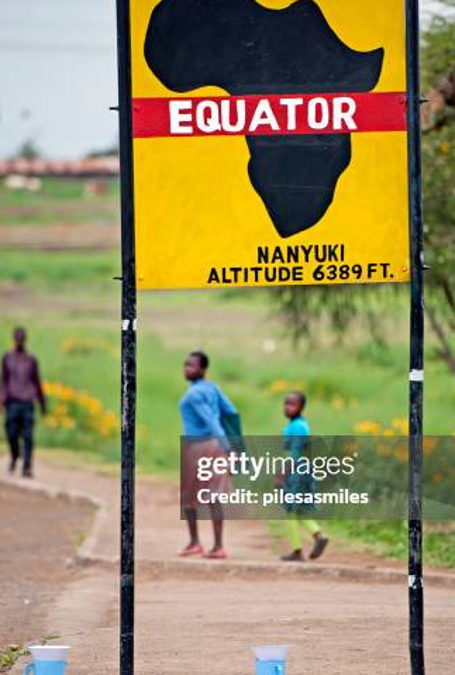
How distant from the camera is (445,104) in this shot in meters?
31.1

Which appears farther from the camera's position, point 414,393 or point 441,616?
point 441,616

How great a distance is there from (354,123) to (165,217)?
3.45 ft

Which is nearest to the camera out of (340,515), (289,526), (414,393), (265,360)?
(414,393)

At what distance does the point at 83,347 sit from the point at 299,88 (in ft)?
193

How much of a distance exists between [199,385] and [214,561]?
58.8 inches

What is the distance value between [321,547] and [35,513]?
9012 mm

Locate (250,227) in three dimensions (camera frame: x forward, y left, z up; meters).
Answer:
(15.96, -0.11, 0.55)

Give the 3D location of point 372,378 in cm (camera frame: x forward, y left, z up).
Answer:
(6640, -300, -85)

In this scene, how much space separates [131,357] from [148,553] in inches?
522

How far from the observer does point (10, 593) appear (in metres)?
25.0

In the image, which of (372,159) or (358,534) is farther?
(358,534)

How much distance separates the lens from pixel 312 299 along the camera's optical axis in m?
39.7

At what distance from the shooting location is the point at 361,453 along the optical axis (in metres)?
36.9

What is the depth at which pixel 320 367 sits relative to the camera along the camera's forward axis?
71950 mm

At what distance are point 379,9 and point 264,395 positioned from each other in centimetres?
4640

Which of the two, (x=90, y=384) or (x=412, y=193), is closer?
(x=412, y=193)

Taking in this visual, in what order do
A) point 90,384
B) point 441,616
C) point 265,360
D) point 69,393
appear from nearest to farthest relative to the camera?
1. point 441,616
2. point 69,393
3. point 90,384
4. point 265,360

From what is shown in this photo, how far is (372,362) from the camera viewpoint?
70.3 metres

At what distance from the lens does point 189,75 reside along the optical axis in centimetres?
1596

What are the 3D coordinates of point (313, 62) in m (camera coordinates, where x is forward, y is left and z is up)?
(15.96, -0.43, 1.37)

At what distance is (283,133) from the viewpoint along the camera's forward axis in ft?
52.3

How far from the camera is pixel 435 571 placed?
26671mm
